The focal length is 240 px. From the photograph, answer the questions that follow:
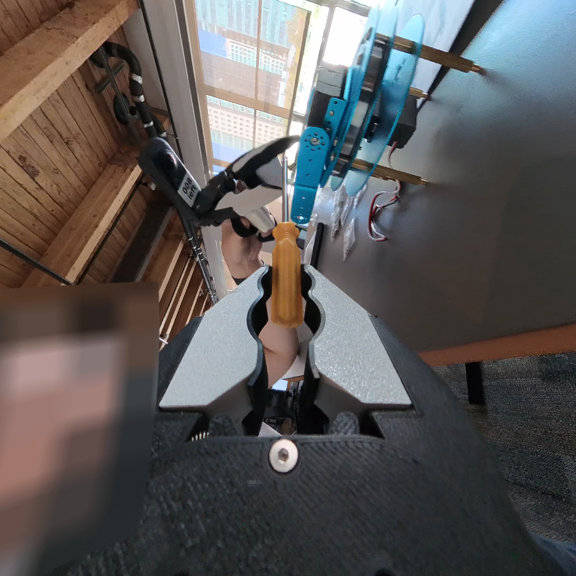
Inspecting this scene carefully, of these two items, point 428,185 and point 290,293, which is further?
point 428,185

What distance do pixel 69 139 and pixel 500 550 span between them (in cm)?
361.7

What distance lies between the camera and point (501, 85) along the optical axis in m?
0.136

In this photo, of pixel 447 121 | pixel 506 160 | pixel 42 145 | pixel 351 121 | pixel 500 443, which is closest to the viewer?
pixel 506 160

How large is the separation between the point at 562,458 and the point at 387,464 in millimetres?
1407

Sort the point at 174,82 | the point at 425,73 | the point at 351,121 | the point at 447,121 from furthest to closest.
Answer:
the point at 174,82 → the point at 425,73 → the point at 447,121 → the point at 351,121

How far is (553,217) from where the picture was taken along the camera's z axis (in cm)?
9.4

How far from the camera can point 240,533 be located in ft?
0.133

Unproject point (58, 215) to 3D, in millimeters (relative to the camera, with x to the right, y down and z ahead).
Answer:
(-2377, -753, 2501)

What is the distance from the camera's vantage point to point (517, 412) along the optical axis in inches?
41.47

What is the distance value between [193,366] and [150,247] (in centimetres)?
434.1

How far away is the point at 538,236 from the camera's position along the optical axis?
3.86 inches

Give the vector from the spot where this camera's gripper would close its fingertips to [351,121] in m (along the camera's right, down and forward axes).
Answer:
(0.043, -0.095, 0.003)

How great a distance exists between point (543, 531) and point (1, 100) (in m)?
3.634

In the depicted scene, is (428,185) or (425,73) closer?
(428,185)

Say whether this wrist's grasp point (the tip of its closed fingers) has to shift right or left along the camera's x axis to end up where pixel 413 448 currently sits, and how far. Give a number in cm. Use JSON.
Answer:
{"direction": "right", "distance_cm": 3.0}

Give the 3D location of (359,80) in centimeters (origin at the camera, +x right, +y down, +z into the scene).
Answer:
(4.4, -12.9, 15.0)

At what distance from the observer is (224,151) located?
4252 millimetres

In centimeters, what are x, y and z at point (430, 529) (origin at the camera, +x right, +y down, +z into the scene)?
(2.4, 4.1, 4.1)

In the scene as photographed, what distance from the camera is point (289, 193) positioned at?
454.9 centimetres

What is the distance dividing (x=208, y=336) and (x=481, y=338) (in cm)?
12.1

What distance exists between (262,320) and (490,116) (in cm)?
17.2

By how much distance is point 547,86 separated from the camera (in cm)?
10.9

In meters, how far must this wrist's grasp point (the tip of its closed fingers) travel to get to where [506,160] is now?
0.126

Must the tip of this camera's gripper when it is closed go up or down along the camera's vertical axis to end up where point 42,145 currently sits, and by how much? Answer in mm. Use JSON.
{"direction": "up", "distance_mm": 1268}

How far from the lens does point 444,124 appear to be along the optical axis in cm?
18.2

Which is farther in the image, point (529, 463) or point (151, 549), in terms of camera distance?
point (529, 463)
